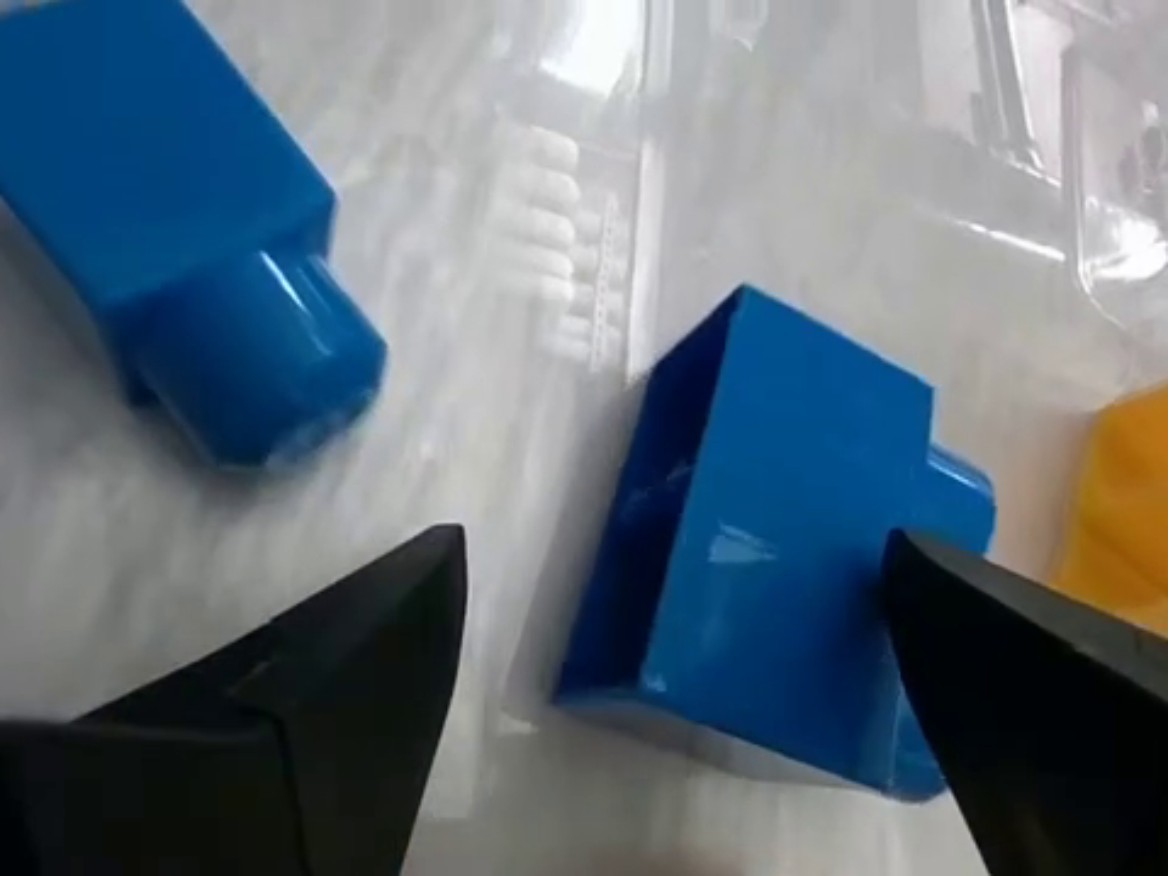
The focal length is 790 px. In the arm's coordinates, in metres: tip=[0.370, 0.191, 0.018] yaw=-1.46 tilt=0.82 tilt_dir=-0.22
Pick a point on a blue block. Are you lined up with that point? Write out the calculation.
Blue block: pixel (777, 548)
Going straight down, the gripper lands at: (679, 574)
Error right in the image: about 0.010 m
Error up in the image: about 0.002 m
Image right, in the arm's axes = (cos(yaw), sin(yaw)) = (cos(-1.46), sin(-1.46)) = (0.111, -0.994)
Image up, in the arm's axes = (-sin(yaw), cos(yaw)) = (0.994, 0.111)
Move = error right * image right + error up * image up = 0.010 * (0.111, -0.994) + 0.002 * (0.994, 0.111) = (0.003, -0.010) m
Target = tip + move = (0.370, 0.191) + (0.003, -0.010) = (0.373, 0.181) m
Length of the move = sqrt(0.003^2 + (-0.010)^2) = 0.010 m
Lined up (within 0.02 m)? 0.010 < 0.02, so yes
